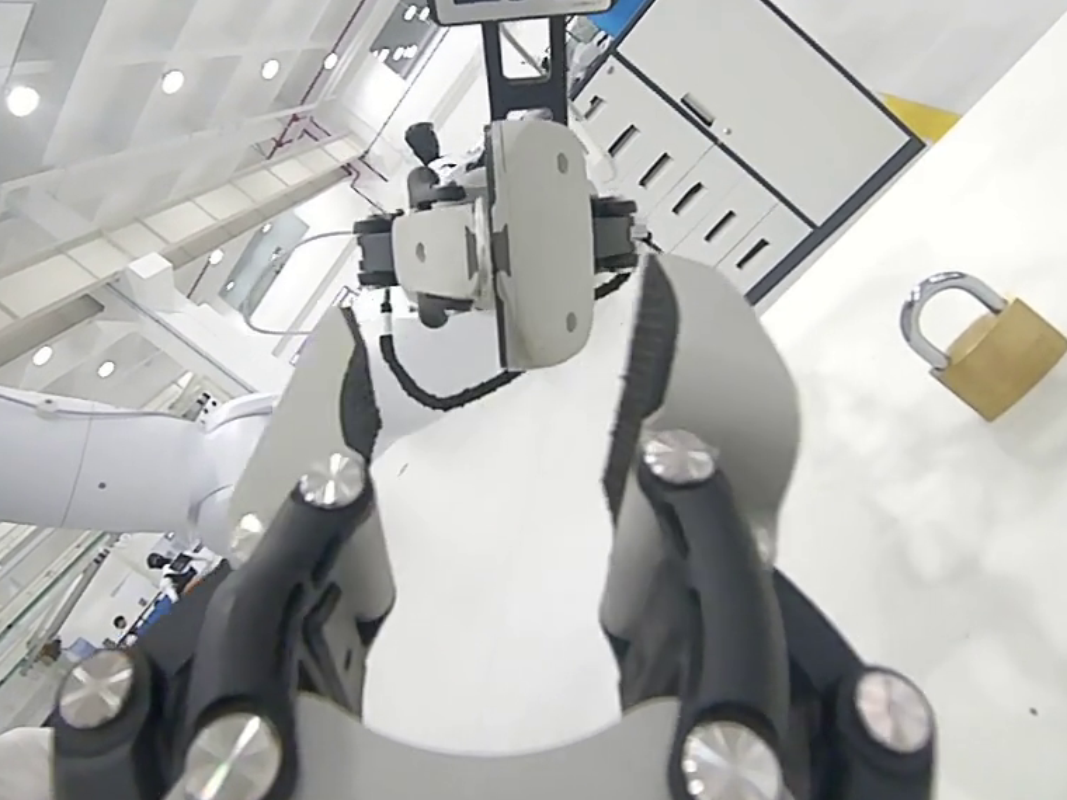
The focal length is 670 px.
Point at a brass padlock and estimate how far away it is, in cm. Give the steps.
Pixel: (1010, 347)
Edges: (940, 380), (1008, 299)
Apparent span = √((1008 - 940)² + (380 - 299)²) = 106 px
True span ≈ 4.2 cm
Distance from the camera = focal length · true span / apparent span = 670 · 4.2 / 106 = 26.5 cm
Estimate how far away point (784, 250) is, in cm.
208.1
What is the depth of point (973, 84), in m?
2.01
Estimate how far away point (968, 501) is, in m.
0.26
